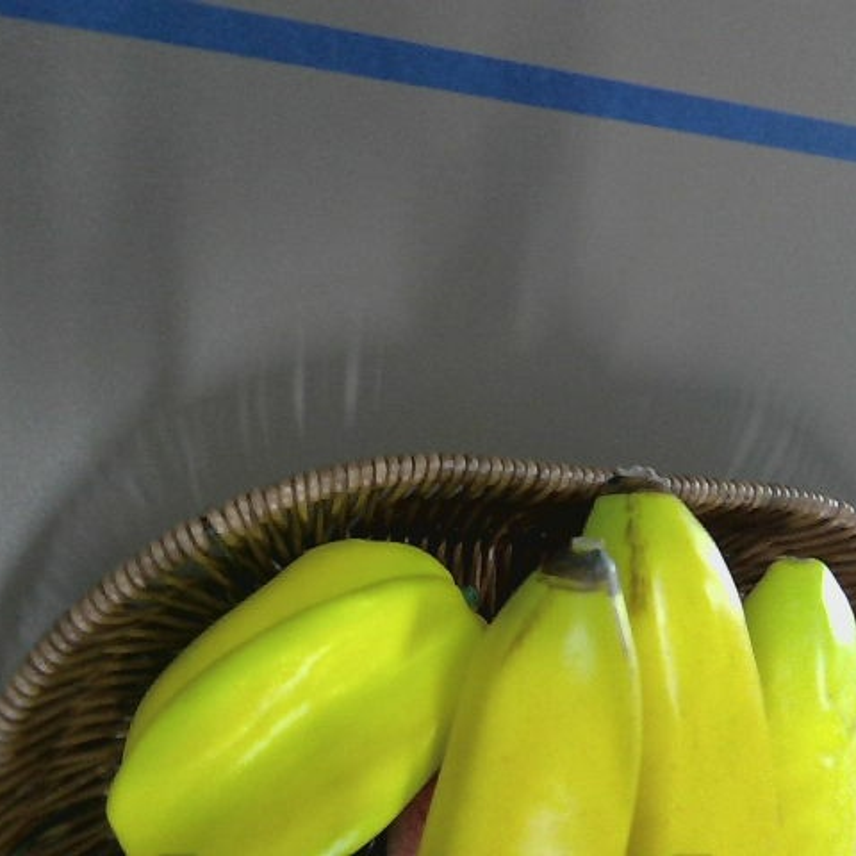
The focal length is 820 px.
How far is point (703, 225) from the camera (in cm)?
24.7
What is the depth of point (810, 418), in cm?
28.0
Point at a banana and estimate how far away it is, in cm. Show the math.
Pixel: (539, 774)
Edges: (462, 690), (639, 721)
Apparent span = sqrt((639 - 462)^2 + (721 - 690)^2) = 180 px
Physical span: about 3.5 cm
Depth = focal length * physical span / apparent span = 820 * 3.5 / 180 = 15.9 cm
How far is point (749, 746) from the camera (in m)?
0.174
